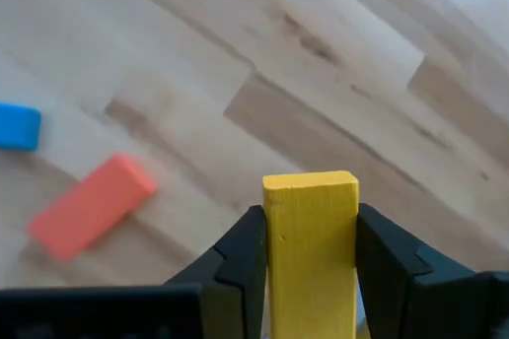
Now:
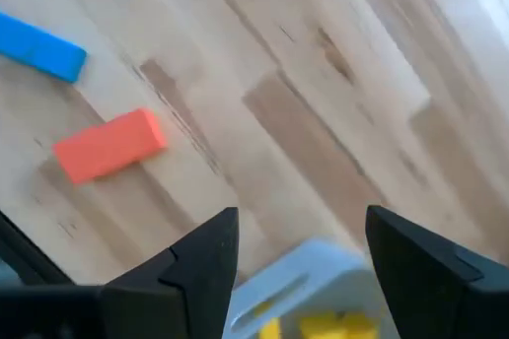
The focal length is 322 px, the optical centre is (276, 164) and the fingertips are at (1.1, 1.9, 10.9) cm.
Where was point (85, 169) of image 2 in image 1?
[72, 239]
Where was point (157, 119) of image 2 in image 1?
[136, 162]
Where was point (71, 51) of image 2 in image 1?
[22, 116]
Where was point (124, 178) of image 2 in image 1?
[118, 236]
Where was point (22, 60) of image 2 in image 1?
out of view
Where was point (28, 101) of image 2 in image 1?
out of view
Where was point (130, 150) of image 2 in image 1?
[117, 204]
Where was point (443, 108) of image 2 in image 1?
[440, 63]
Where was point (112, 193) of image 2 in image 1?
[109, 256]
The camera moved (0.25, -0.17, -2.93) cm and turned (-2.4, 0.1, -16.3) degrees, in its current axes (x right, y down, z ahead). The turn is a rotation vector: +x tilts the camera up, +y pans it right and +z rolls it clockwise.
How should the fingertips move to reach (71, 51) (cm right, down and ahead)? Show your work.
In image 1: (22, 116)
Lens distortion: small
Without the rotation = (22, 116) rotated by (2.4, -0.1, 16.3) degrees = (44, 32)
Shift in x = 44 - 71 = -27 px
Pixels from centre = 44 - 276 = -232 px
Depth = (focal length * move right - pixels from centre * move ahead) / shift = (322 * 0.25 - (-232) * (-2.93)) / (-27) = (80.5 - 679.76) / (-27) = -599.26 / (-27) = 22.2 cm
Right of the camera ~ -14.3 cm
Down from the camera ~ -7.9 cm
From the fingertips = (right, down, depth) - fingertips = (-14.3, -7.9, 22.2) - (1.1, 1.9, 10.9) = (-15.4, -9.8, 11.3) cm
Between the fingers? no
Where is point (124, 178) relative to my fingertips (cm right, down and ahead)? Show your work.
In image 1: (118, 236)
Lens distortion: small
Without the rotation = (118, 236) rotated by (2.4, -0.1, 16.3) degrees = (106, 175)
Shift in x = 106 - 124 = -18 px
Pixels from centre = 106 - 276 = -170 px
Depth = (focal length * move right - pixels from centre * move ahead) / shift = (322 * 0.25 - (-170) * (-2.93)) / (-18) = (80.5 - 498.1) / (-18) = -417.6 / (-18) = 23.2 cm
Right of the camera = (x - centre x) * depth / focal length = (124 - 276) * 23.2 / 322 = -11.0 cm
Down from the camera = (y - centre y) * depth / focal length = (178 - 164) * 23.2 / 322 = 1.0 cm
From the fingertips = (right, down, depth) - fingertips = (-11.0, 1.0, 23.2) - (1.1, 1.9, 10.9) = (-12.1, -0.9, 12.3) cm
Between the fingers? no
